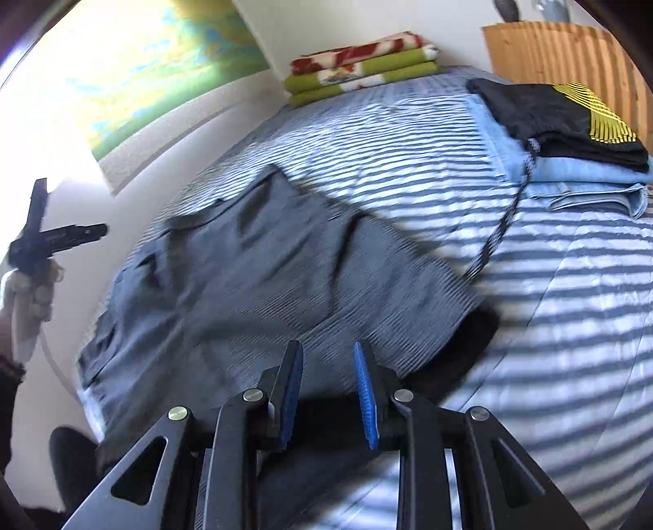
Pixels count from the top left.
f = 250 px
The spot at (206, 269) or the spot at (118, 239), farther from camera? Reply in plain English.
It's the spot at (118, 239).
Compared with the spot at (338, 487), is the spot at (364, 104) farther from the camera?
yes
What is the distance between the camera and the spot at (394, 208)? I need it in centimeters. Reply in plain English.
The spot at (394, 208) sits about 28.1 cm away.
